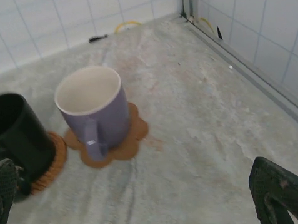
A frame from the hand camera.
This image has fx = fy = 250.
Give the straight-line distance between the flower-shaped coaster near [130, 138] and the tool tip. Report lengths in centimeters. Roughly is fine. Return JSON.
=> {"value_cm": 25}
